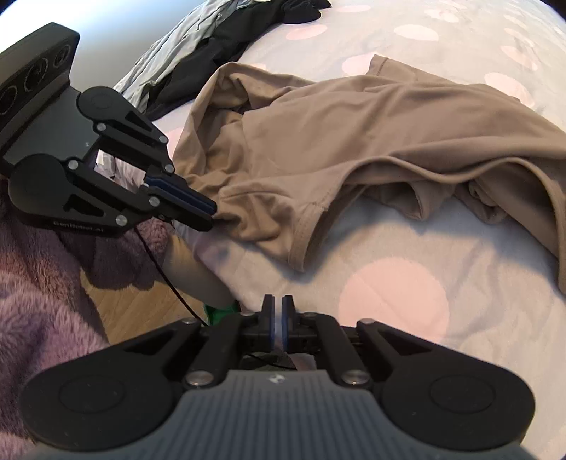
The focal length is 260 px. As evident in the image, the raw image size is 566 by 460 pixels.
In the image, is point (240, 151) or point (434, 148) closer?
point (434, 148)

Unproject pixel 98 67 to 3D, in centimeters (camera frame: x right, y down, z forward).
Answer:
(-110.3, -104.0, 107.1)

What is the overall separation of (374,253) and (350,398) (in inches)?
5.75

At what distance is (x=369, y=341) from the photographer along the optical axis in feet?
0.251

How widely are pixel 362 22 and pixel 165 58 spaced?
39.7 cm

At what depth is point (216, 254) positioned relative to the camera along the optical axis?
22.6 cm

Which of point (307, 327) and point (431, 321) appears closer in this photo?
point (307, 327)

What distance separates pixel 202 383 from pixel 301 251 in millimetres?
121

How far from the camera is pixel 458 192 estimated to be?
6.56 inches

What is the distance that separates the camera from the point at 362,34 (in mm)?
335

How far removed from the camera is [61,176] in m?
0.122

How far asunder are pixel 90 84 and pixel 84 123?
1646 millimetres

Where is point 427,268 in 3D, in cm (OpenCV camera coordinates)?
(10.2, 2.1, 16.4)

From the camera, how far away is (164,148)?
0.190 m

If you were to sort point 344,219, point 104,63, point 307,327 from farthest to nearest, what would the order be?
point 104,63
point 344,219
point 307,327

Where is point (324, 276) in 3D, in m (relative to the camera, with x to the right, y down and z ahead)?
(0.032, 0.027, 0.187)

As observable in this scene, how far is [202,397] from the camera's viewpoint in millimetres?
47

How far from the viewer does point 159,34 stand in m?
1.211

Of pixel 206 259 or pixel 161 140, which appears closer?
pixel 161 140

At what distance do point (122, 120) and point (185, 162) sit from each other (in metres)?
0.080

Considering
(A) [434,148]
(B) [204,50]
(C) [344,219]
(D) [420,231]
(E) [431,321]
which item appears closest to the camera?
(A) [434,148]

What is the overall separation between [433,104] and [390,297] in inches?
5.33

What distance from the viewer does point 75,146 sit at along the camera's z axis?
13.2 centimetres
